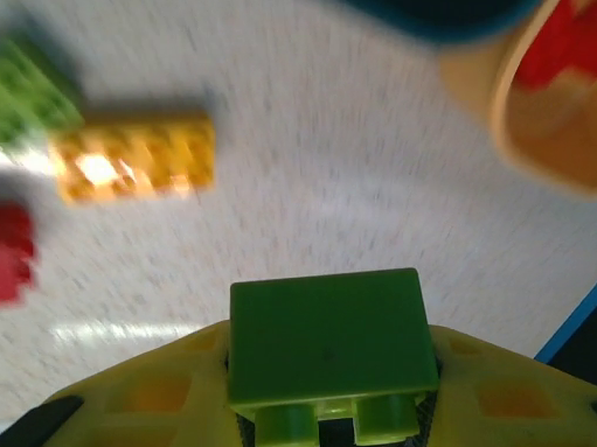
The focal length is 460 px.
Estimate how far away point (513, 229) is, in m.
0.37
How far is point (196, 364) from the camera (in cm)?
7.2
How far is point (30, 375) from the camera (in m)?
0.25
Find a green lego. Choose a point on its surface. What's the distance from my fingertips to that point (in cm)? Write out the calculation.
Where the fingertips would meet: at (334, 350), depth: about 9.3 cm
Green lego: at (331, 348), depth: about 7.4 cm
Forward = object depth - fingertip depth = 7.4 - 9.3 = -1.9 cm
Right of the fingertips: about -0.1 cm
Down from the fingertips: about -0.8 cm
Total distance = sqrt(forward^2 + right^2 + down^2) = sqrt((-1.9)^2 + (-0.1)^2 + (-0.8)^2) = 2.1 cm
